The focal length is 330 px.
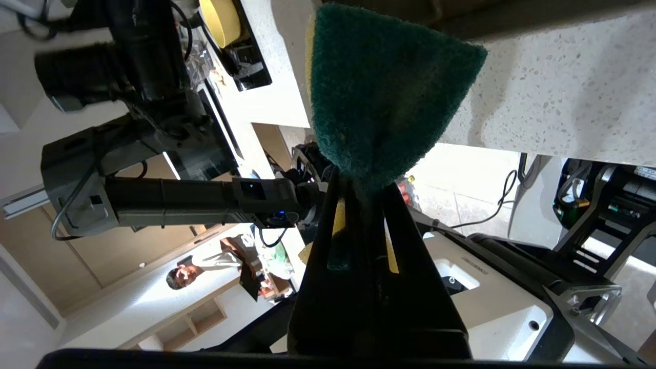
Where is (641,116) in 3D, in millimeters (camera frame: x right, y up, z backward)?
(197, 43, -203)

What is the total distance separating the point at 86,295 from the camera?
2954 mm

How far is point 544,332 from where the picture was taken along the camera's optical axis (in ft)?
1.289

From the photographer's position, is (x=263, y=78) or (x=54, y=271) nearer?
(x=263, y=78)

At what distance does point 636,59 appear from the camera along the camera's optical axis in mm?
193

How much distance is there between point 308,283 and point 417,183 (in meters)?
1.856

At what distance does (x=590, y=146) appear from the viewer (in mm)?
237

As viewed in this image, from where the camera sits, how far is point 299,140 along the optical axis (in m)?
3.154

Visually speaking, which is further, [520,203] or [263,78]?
[520,203]

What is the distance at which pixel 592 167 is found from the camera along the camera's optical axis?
2.754ft

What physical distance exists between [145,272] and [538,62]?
11.784 feet

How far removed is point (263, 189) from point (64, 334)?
3223 mm

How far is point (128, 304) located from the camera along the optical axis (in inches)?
112.42

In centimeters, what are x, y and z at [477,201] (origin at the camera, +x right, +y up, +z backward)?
(67.9, -7.2, -148.3)

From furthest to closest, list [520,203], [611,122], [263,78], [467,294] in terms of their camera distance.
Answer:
[520,203]
[263,78]
[467,294]
[611,122]

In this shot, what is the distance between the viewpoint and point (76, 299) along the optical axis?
2917 millimetres

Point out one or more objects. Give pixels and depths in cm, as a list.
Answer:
- yellow bowl (220, 18): 68.7 cm

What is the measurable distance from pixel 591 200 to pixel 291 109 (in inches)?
31.07
